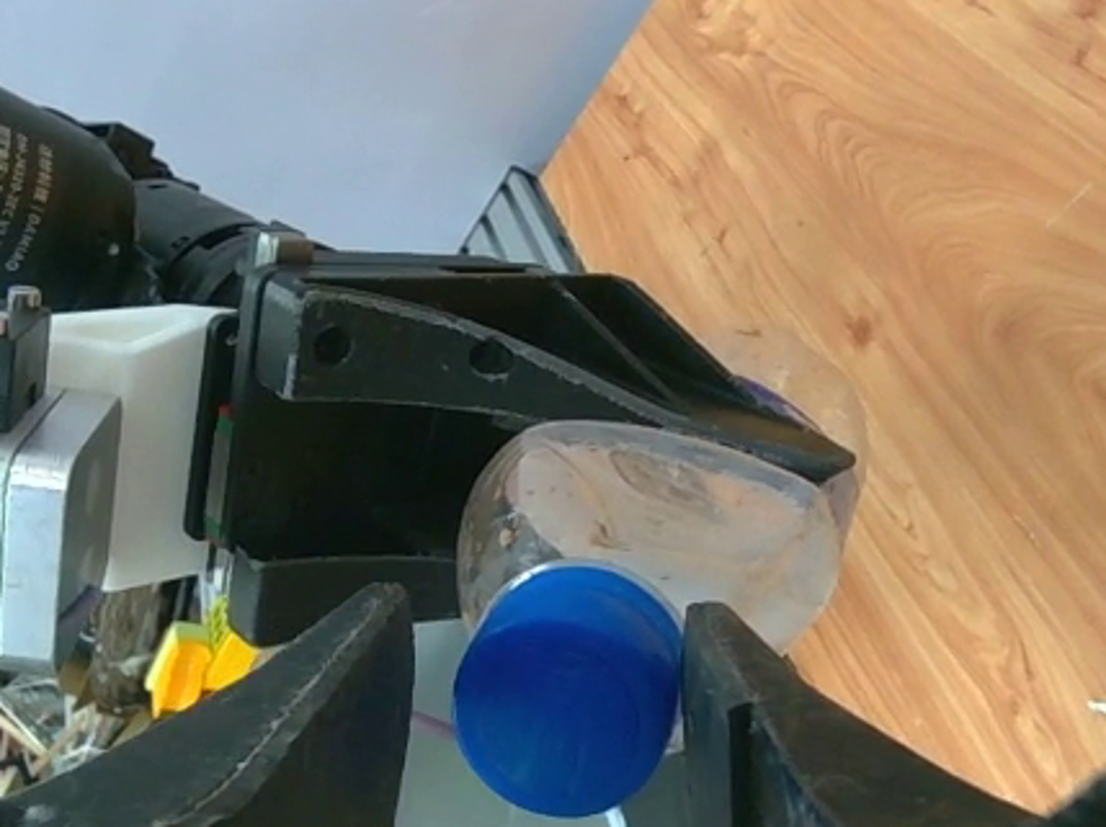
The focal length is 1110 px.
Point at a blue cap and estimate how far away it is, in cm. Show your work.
Position in the image: (568, 691)
Edge pixels: (513, 804), (626, 579)
Span in pixels = sqrt((626 - 513)^2 + (804 - 579)^2) = 252 px
Physical span: about 3.3 cm
Depth = focal length * physical span / span in pixels = 1110 * 3.3 / 252 = 14.5 cm
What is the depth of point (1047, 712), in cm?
38.6
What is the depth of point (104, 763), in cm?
8.8
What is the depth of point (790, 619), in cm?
20.4
